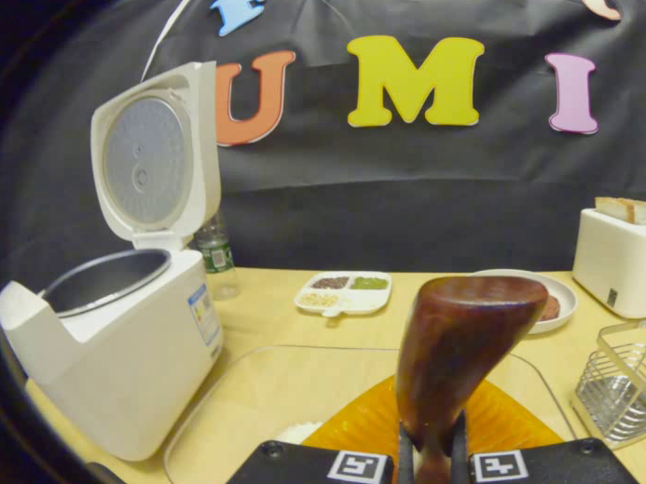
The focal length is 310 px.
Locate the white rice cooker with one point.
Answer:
[124, 353]

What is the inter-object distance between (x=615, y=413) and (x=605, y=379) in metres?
0.041

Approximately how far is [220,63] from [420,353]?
3.154ft

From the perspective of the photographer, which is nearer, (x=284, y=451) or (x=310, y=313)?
(x=284, y=451)

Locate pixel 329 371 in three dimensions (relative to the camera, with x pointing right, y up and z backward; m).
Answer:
(-0.002, -0.171, -0.326)

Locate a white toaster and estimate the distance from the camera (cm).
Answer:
[630, 263], 25.2 cm

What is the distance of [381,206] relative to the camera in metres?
0.761

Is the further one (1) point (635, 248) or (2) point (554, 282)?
(2) point (554, 282)

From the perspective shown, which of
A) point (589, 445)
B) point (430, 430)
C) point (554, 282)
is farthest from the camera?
point (554, 282)

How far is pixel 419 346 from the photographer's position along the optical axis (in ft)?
0.219

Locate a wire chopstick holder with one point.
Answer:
[637, 380]

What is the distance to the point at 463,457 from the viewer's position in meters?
0.060

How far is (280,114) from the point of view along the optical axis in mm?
739

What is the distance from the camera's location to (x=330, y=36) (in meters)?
0.645

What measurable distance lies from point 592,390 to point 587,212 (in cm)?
40.5

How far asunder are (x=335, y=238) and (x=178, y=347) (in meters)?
0.595

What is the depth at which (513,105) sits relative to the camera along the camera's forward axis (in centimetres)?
59.6

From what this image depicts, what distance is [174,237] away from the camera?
13.88 inches

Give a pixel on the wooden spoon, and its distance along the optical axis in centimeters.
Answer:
(452, 353), 6.2 centimeters

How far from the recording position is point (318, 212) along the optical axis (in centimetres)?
79.9

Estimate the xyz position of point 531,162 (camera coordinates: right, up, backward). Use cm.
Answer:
(52.2, 25.1, -61.9)
